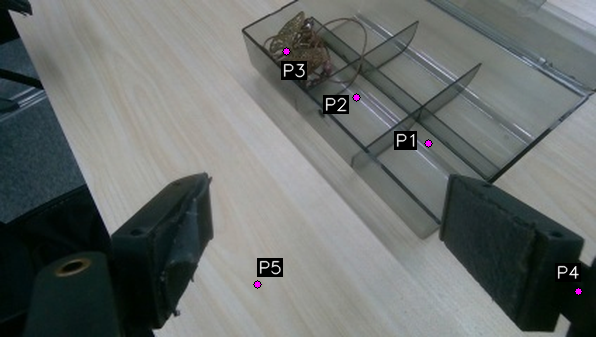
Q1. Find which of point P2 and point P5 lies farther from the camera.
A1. point P2

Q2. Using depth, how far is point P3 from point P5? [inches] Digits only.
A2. 6.5

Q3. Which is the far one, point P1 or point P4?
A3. point P1

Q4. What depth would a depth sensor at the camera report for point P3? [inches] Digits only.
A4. 9.0

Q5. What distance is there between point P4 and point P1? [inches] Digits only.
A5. 6.4

